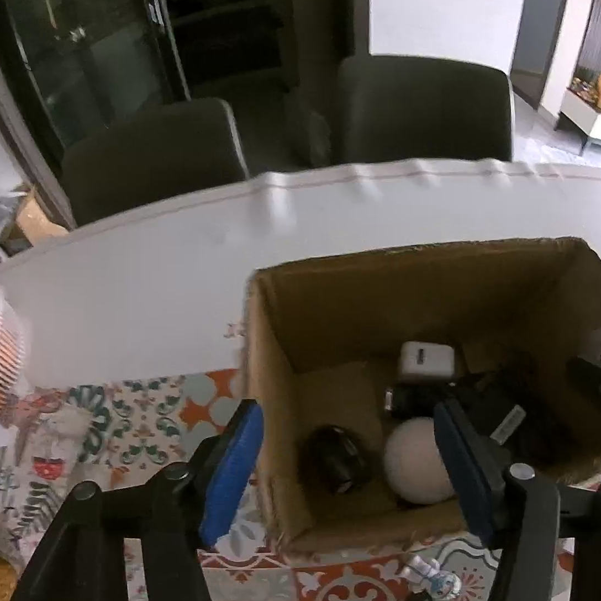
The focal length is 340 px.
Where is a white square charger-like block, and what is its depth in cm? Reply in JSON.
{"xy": [427, 361], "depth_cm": 26.6}
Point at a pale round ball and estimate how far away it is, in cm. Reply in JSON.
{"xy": [419, 461], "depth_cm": 23.1}
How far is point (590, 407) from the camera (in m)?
0.214
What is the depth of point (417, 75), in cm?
52.6
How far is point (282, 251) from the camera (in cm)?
39.8
